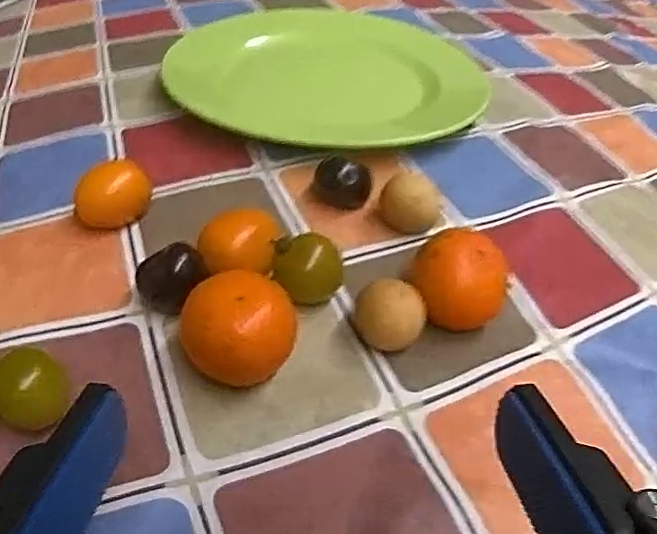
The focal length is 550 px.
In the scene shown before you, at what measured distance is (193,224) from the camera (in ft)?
0.836

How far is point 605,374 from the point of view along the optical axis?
0.680 feet

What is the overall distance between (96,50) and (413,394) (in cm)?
37.6

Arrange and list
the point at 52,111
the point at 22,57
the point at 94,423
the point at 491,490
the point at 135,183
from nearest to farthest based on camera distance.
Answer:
the point at 94,423 → the point at 491,490 → the point at 135,183 → the point at 52,111 → the point at 22,57

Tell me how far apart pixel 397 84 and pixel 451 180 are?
0.108 metres

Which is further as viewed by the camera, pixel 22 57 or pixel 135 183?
pixel 22 57

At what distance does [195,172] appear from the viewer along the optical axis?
284mm

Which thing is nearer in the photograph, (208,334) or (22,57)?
(208,334)

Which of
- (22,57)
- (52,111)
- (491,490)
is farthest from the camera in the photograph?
(22,57)

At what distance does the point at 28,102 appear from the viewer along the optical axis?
334 mm

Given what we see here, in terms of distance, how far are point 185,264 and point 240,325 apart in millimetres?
42

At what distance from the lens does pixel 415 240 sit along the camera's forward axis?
25.8 cm

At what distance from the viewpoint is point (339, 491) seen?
6.60 inches

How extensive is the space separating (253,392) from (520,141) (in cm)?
24.3

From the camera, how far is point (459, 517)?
163mm

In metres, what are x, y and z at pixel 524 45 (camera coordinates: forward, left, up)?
(0.477, -0.189, 0.209)

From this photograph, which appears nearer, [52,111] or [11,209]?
[11,209]

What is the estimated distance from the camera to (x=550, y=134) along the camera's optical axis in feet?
1.145

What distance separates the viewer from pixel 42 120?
31.6 centimetres

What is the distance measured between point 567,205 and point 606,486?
239 millimetres

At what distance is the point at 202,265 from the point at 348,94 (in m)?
0.193

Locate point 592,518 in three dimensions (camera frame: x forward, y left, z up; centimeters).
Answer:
(7.5, -4.2, -4.0)

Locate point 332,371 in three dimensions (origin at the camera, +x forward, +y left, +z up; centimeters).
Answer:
(20.2, -0.2, -3.8)
